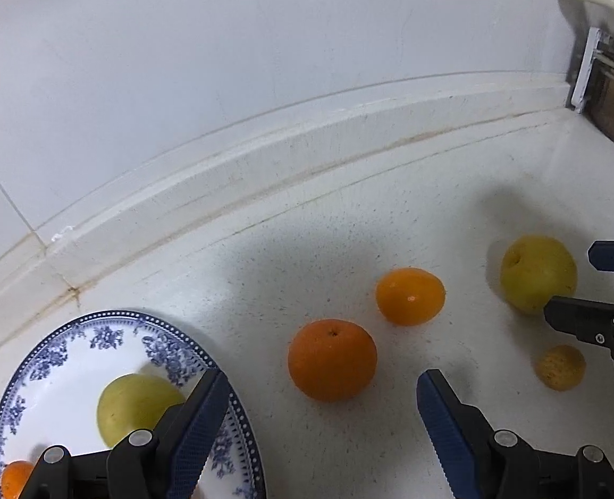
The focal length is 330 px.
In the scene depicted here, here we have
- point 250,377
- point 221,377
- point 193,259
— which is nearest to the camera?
point 221,377

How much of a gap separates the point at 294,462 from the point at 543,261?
0.158 metres

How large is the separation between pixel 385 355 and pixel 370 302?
3.4 cm

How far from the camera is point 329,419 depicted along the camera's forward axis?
137 mm

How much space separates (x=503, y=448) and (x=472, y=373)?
91mm

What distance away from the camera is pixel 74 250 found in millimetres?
197

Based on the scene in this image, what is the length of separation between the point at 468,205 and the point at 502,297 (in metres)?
0.086

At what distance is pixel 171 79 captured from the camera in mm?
176

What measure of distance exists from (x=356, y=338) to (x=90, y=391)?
161 millimetres

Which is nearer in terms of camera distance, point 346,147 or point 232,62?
point 232,62

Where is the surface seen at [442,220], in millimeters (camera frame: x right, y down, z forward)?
(96, -23, 218)

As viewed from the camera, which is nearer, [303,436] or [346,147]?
[303,436]

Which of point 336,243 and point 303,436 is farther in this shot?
point 336,243

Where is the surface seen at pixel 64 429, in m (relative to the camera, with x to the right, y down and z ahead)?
(-0.152, 0.103, 0.135)

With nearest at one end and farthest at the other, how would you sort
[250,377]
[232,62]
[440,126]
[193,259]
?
[250,377] → [232,62] → [193,259] → [440,126]

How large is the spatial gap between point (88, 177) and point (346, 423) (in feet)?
0.725

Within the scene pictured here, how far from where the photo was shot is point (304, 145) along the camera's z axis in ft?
0.800

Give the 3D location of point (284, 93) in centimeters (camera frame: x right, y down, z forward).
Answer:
(-1.8, -11.6, 22.1)

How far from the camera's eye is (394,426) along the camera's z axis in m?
0.130

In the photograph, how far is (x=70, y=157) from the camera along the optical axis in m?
0.169

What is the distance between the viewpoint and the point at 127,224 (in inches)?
8.33

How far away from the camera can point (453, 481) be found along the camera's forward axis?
2.52 inches

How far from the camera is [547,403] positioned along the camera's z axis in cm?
12.1
